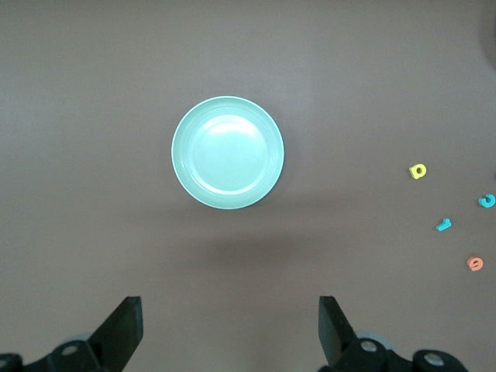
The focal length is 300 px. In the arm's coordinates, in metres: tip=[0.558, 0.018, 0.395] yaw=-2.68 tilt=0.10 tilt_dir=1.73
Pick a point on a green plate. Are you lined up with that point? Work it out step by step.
Green plate: at (228, 147)
Where the gripper would land: (251, 183)
Gap right in the picture ≈ -0.040 m
Gap up in the picture ≈ 0.066 m
Picture right, in the arm's axes = (cos(yaw), sin(yaw)) = (cos(-2.68), sin(-2.68)) = (-0.895, -0.445)
Picture up, in the arm's axes = (-sin(yaw), cos(yaw)) = (0.445, -0.895)
Move = gap right × picture right + gap up × picture up = -0.040 × (-0.895, -0.445) + 0.066 × (0.445, -0.895) = (0.065, -0.041) m
Goal = tip + move = (0.558, 0.018) + (0.065, -0.041) = (0.623, -0.023) m
Length of the move = √(0.065² + (-0.041)²) = 0.077 m
Lined up (within 0.02 m)? 0.077 ≥ 0.02, so no
